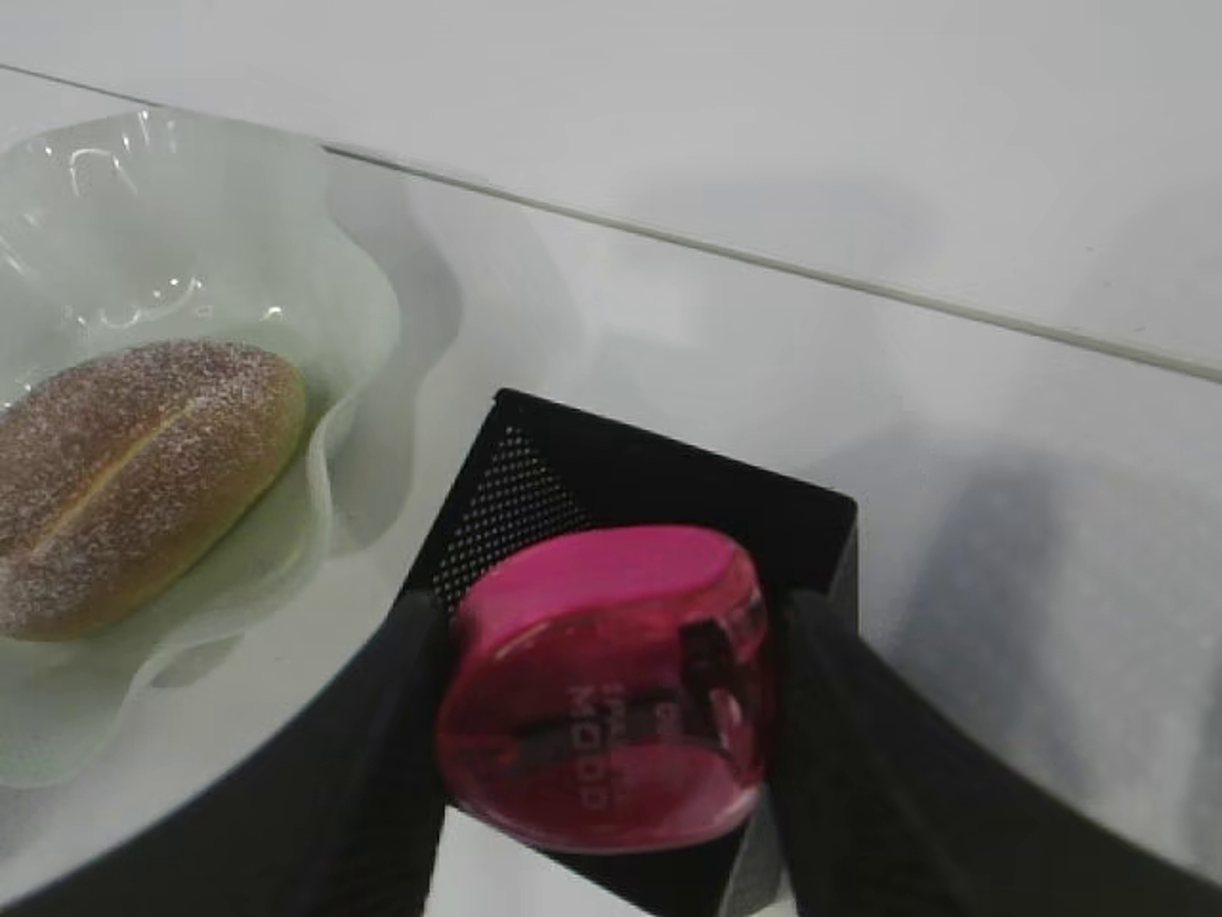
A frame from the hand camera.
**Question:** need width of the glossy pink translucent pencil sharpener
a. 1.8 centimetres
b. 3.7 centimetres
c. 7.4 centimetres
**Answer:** b.

